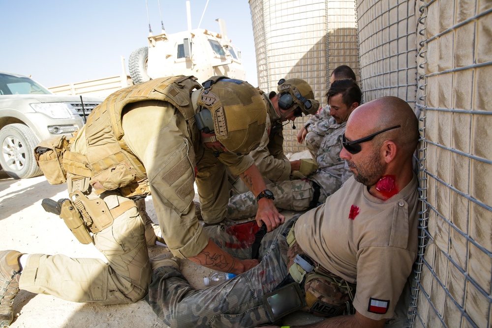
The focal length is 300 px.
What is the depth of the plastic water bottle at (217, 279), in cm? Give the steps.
Endpoints: (204, 285), (235, 274)
True size ≈ 25.2 cm
Apparent size = sqrt((235 - 204)^2 + (285 - 274)^2) = 33 px
Distance = focal length * true size / apparent size = 300 * 25.2 / 33 = 229.1 cm
